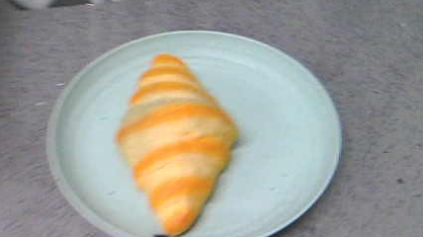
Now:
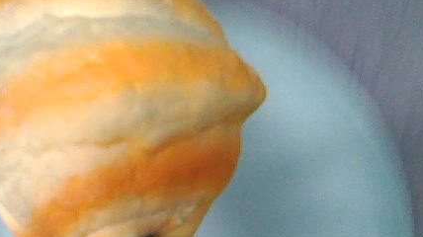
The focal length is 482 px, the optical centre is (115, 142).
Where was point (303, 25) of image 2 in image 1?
[286, 41]
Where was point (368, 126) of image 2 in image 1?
[320, 88]
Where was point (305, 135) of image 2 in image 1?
[282, 97]
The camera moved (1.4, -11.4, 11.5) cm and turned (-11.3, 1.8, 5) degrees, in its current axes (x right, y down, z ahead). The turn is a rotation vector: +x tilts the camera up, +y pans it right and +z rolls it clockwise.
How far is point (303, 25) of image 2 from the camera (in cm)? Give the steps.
Match in image 1: (286, 41)
Lens distortion: small
Corrected for the turn = (286, 41) rotated by (11.3, -1.8, -5) degrees = (266, -77)
Shift in y = -77 - 25 = -102 px
Pixels from centre = -77 - 142 = -219 px
Depth = (focal length * move down - pixels from centre * move ahead) / shift = (482 * (-11.4) - (-219) * 11.5) / (-102) = (-5494.8 - (-2518.5)) / (-102) = -2976.3 / (-102) = 29.2 cm
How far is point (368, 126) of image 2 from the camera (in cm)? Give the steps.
Match in image 1: (320, 88)
Lens distortion: small
Corrected for the turn = (320, 88) rotated by (11.3, -1.8, -5) degrees = (301, -28)
Shift in y = -28 - 126 = -154 px
Pixels from centre = -28 - 142 = -170 px
Depth = (focal length * move down - pixels from centre * move ahead) / shift = (482 * (-11.4) - (-170) * 11.5) / (-154) = (-5494.8 - (-1955)) / (-154) = -3539.8 / (-154) = 23.0 cm
